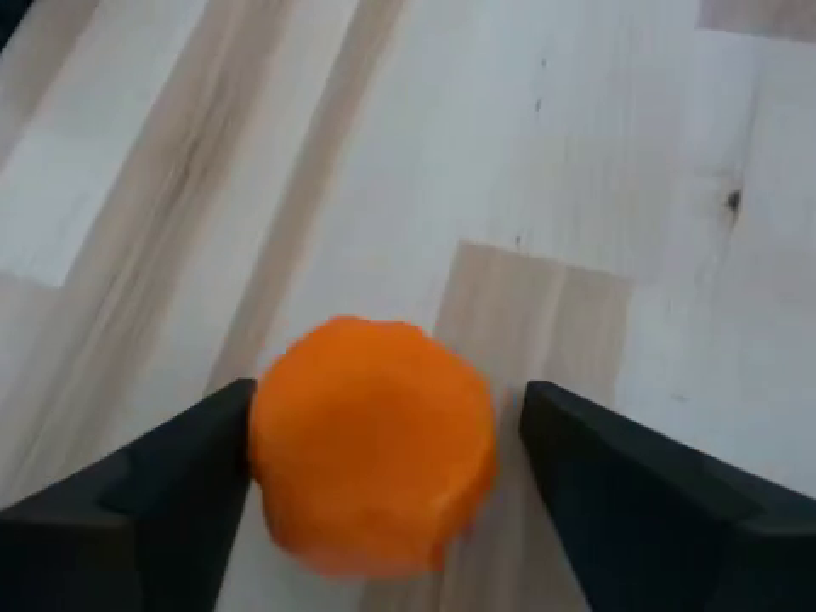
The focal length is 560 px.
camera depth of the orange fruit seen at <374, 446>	8.0 centimeters
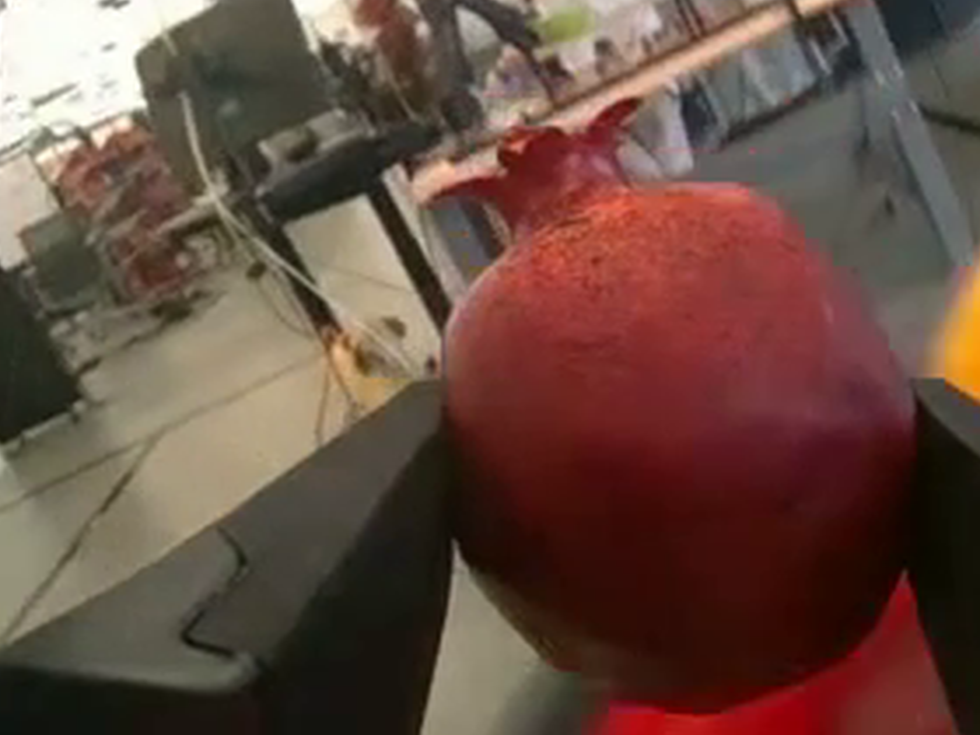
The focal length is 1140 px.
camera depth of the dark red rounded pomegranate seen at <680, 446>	9.0 centimeters
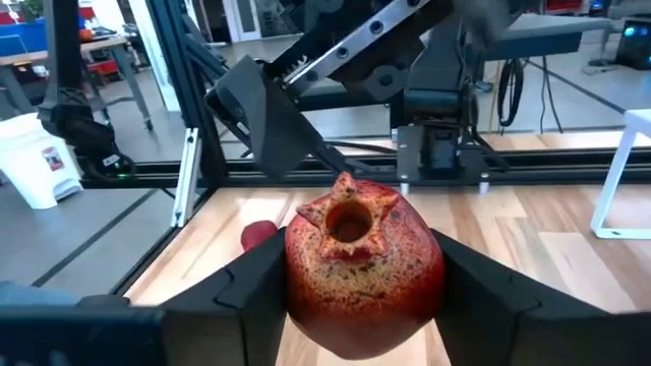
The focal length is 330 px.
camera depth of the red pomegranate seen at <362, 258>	7.8 centimeters
